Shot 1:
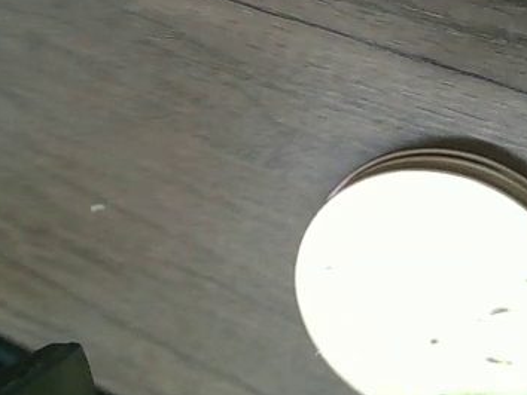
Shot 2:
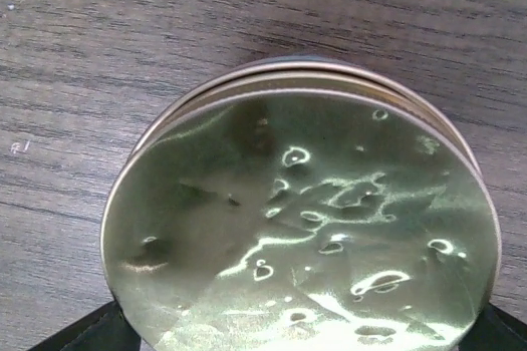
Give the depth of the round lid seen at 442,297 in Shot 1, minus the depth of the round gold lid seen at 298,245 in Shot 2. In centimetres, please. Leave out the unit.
7.7
